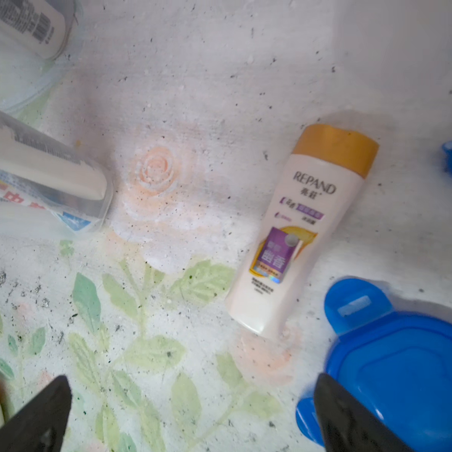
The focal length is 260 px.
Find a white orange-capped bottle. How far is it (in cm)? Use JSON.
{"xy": [333, 155], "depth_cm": 14.0}
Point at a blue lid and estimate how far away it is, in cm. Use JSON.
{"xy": [443, 382], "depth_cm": 13.8}
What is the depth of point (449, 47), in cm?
13.9
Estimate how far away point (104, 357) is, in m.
0.232
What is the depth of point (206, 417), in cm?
19.6
